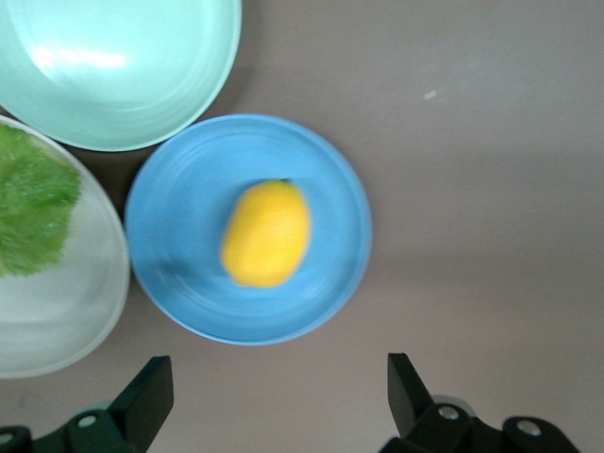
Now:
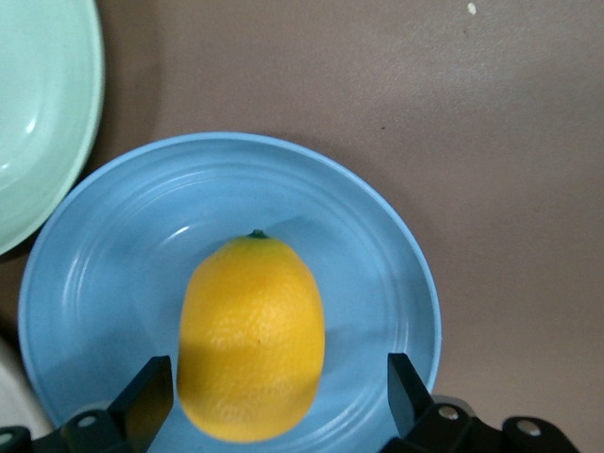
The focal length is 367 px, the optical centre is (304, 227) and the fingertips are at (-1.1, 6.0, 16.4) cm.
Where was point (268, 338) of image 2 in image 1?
[279, 235]
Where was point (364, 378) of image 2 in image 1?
[316, 282]
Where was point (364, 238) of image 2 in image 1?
[339, 201]
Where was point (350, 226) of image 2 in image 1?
[334, 192]
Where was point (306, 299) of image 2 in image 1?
[302, 222]
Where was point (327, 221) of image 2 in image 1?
[321, 186]
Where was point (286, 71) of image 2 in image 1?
[326, 94]
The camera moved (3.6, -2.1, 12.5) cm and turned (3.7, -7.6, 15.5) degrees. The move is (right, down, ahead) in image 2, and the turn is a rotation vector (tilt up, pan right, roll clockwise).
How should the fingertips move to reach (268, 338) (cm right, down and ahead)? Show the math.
In image 1: (279, 235)
Lens distortion: small
With the camera's turn undone = (279, 235) rotated by (-3.7, 7.6, -15.5) degrees = (333, 258)
Disparity in y = 258 − 338 = -80 px
Pixels from centre = 258 − 227 = 31 px
Depth = (focal length × move down − pixels from centre × move ahead) / disparity = (367 × (-2.1) − 31 × 12.5) / (-80) = (-770.7 − 387.5) / (-80) = -1158.2 / (-80) = 14.5 cm
Right of the camera = (x − centre x) × depth / focal length = (268 − 304) × 14.5 / 367 = -1.4 cm
Down from the camera = (y − centre y) × depth / focal length = (338 − 227) × 14.5 / 367 = 4.4 cm
From the fingertips = (right, down, depth) − fingertips = (-1.4, 4.4, 14.5) − (-1.1, 6.0, 16.4) = (-0.3, -1.6, -1.9) cm
Would the fingertips close on that exact spot? no
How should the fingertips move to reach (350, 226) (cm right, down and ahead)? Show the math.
In image 1: (334, 192)
Lens distortion: small
With the camera's turn undone = (334, 192) rotated by (-3.7, 7.6, -15.5) degrees = (376, 202)
Disparity in x = 376 − 350 = 26 px
Pixels from centre = 376 − 304 = 72 px
Depth = (focal length × move right − pixels from centre × move ahead) / disparity = (367 × 3.6 − 72 × 12.5) / 26 = (1321.2 − 900) / 26 = 421.2 / 26 = 16.2 cm
Right of the camera = (x − centre x) × depth / focal length = (350 − 304) × 16.2 / 367 = 2.0 cm
Down from the camera = (y − centre y) × depth / focal length = (226 − 227) × 16.2 / 367 = 0.0 cm
From the fingertips = (right, down, depth) − fingertips = (2.0, 0.0, 16.2) − (-1.1, 6.0, 16.4) = (3.1, -6.0, -0.2) cm
Would the fingertips close on that exact spot? no
